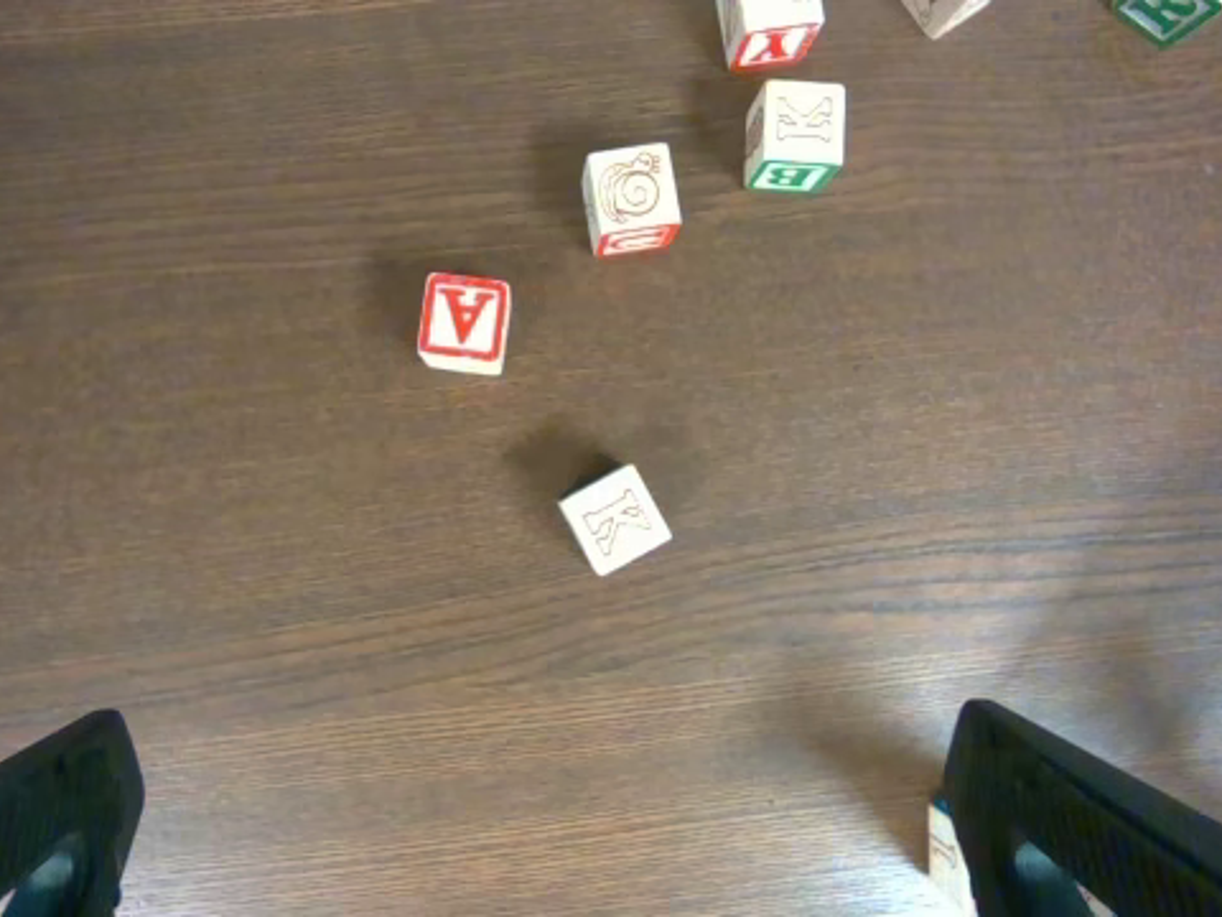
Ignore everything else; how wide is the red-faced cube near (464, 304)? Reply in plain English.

From the image, the width of the red-faced cube near (464, 304) is estimated at 0.030 m.

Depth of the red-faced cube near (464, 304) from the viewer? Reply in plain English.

The camera sees the red-faced cube near (464, 304) at a depth of 0.297 m.

